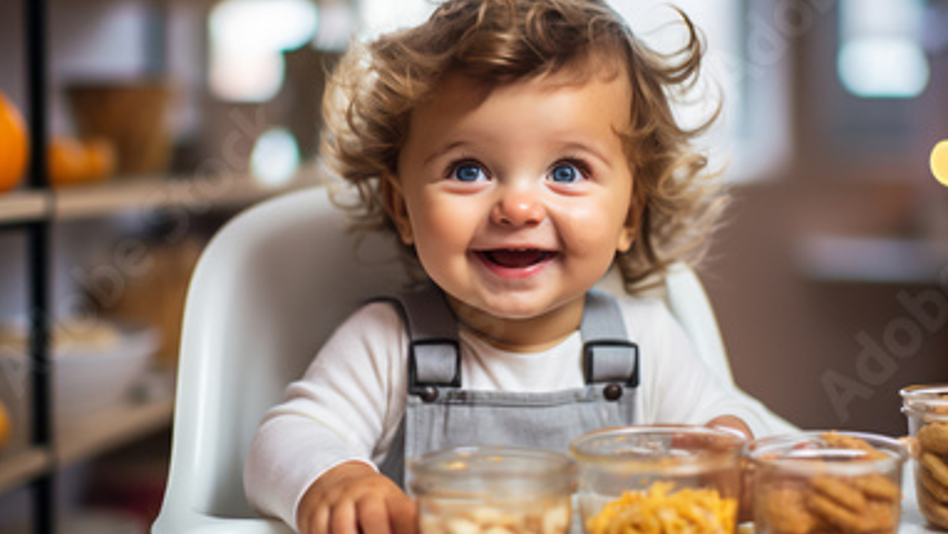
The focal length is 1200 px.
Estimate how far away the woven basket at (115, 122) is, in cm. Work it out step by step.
Edge pixels: (64, 91), (172, 91)
Real span ~ 17.2 cm
Apparent span = 172 - 64 = 108 px
Depth = focal length * real span / apparent span = 1200 * 17.2 / 108 = 191.1 cm
